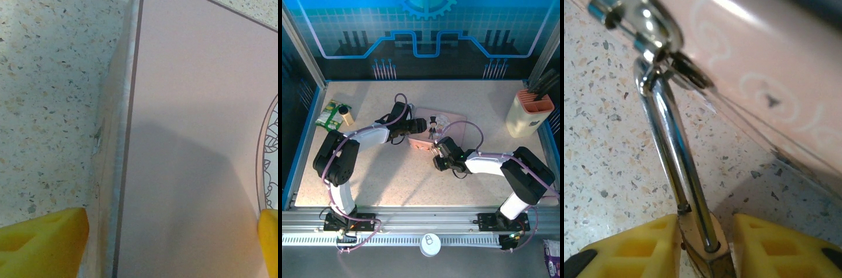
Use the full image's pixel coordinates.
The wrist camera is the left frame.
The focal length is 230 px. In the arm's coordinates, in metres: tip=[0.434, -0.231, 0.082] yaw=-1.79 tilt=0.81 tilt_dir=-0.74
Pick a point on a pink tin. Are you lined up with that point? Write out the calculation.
Pink tin: pixel (198, 144)
Going straight down, the gripper lands at: (171, 221)
Offset right in the image ≈ 0.005 m
Offset up in the image ≈ 0.030 m
Image right, in the arm's axes = (cos(yaw), sin(yaw)) = (cos(-1.79), sin(-1.79)) = (-0.217, -0.976)
Image up, in the arm's axes = (-sin(yaw), cos(yaw)) = (0.976, -0.217)
Move = offset right × image right + offset up × image up = 0.005 × (-0.217, -0.976) + 0.030 × (0.976, -0.217) = (0.028, -0.011) m
Target = tip + move = (0.434, -0.231) + (0.028, -0.011) = (0.462, -0.242) m
Length of the move = √(0.028² + (-0.011)²) = 0.030 m
Lined up (within 0.02 m)? 0.030 ≥ 0.02, so no
